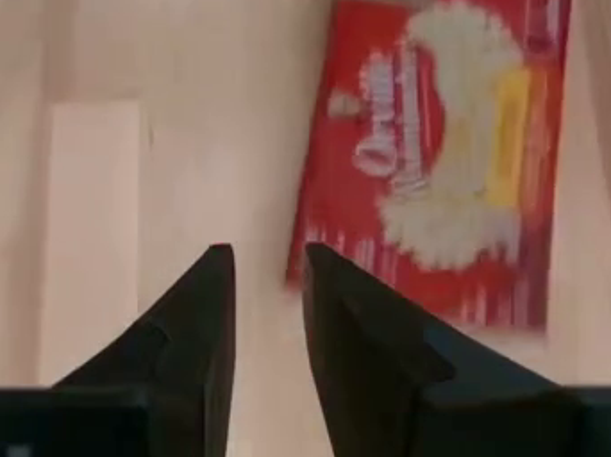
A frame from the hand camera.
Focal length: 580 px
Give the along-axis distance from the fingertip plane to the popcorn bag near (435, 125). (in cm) Approximately 13.7 centimeters.
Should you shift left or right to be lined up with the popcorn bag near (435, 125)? The popcorn bag near (435, 125)? right.
